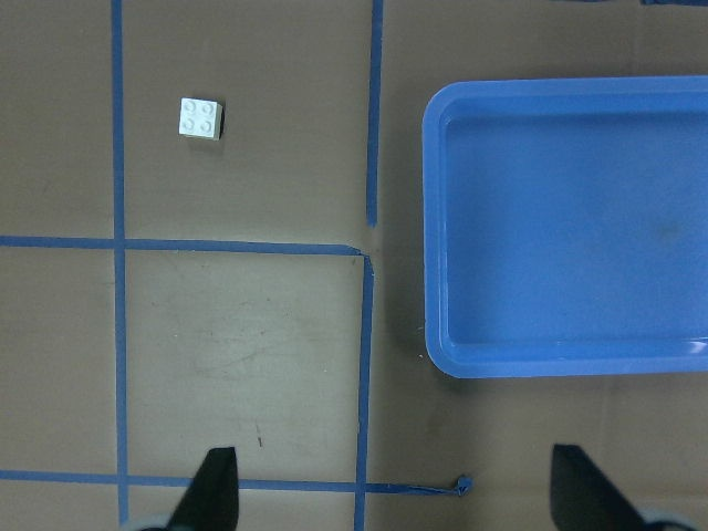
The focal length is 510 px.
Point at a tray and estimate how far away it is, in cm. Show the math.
Pixel: (566, 185)
Edges: (564, 79), (569, 373)
Size in the image = sqrt((569 - 564)^2 + (373 - 79)^2) = 294 px
True size: about 26.4 cm
Distance = focal length * true size / size in the image = 510 * 26.4 / 294 = 45.8 cm
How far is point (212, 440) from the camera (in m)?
0.514
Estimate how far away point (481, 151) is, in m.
0.481
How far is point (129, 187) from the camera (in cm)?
49.0
